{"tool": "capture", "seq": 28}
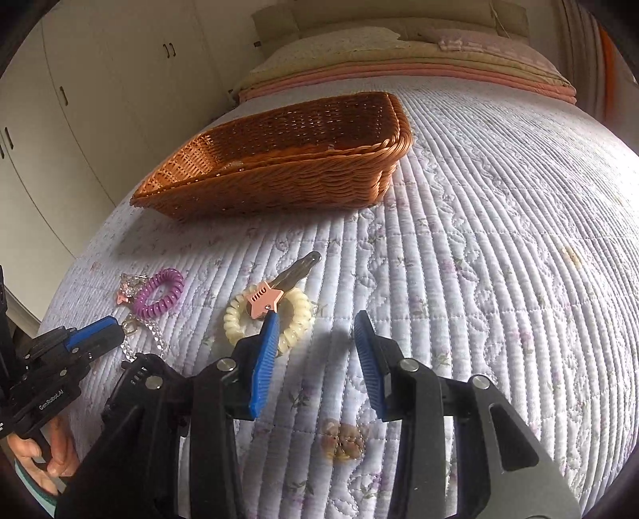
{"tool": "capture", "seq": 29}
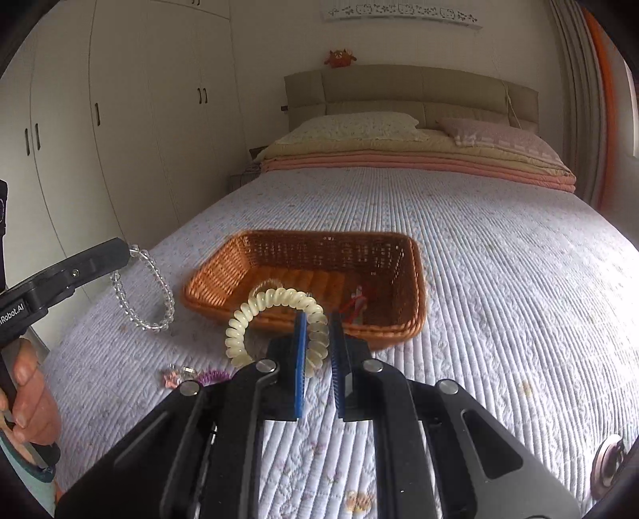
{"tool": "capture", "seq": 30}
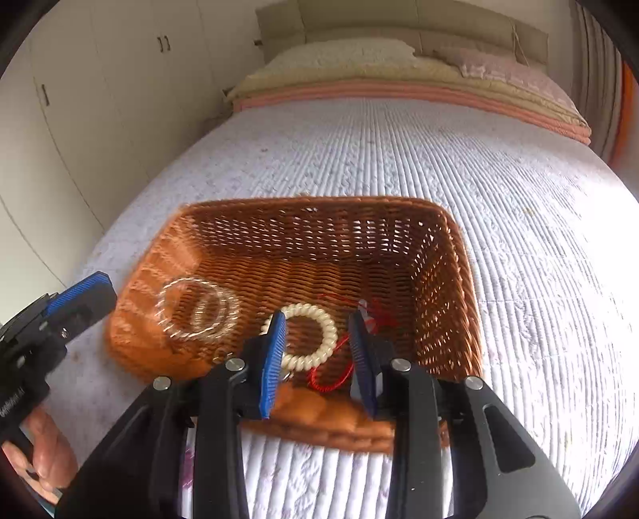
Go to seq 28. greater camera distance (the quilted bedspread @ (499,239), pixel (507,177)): pixel (507,177)
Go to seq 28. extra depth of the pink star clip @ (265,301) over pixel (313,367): 2 centimetres
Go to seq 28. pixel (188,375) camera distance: 13 centimetres
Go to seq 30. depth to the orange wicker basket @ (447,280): 15 centimetres
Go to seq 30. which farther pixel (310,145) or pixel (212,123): pixel (212,123)
